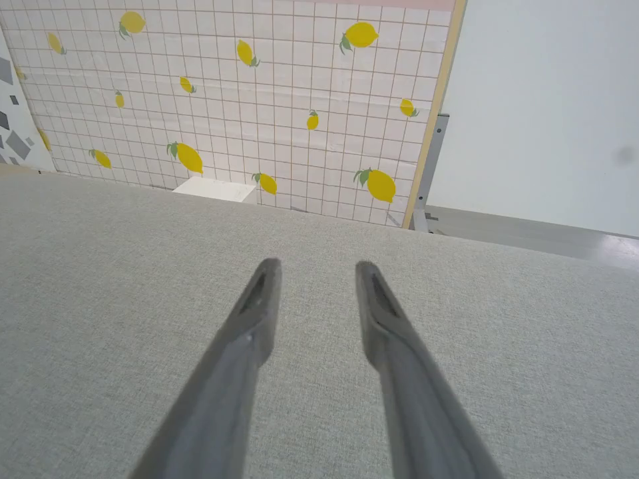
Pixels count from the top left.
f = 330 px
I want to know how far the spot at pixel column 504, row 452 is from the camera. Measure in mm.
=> The camera is 208mm from the spot at pixel column 504, row 452.
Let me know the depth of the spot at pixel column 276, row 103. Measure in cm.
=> 86.1cm, roughly.
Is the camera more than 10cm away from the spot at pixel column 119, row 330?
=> yes
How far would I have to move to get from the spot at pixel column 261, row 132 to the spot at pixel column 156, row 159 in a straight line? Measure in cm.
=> ~38.7cm
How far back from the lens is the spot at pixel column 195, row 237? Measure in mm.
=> 379mm from the camera.
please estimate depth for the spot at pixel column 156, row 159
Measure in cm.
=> Depth: 103.4cm.
